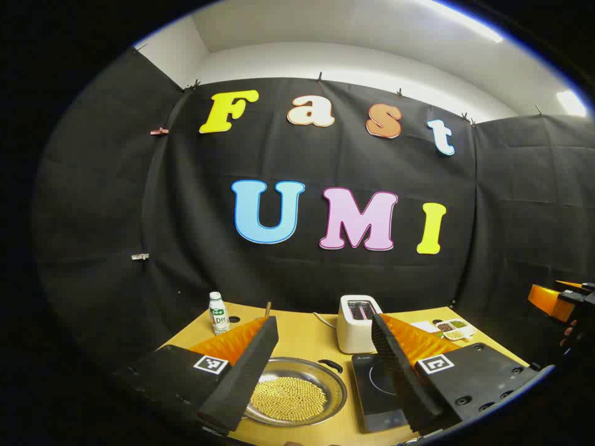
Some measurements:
camera range gap the surface at [460, 192] over the white toaster at [357, 321]	14.5 inches
depth of the wooden table at [306, 337]	24.8 inches
far object the small white bottle at [217, 313] vs the surface at [197, 288]	the surface at [197, 288]
foreground pick, the surface at [225, 311] vs the surface at [291, 297]	the surface at [225, 311]
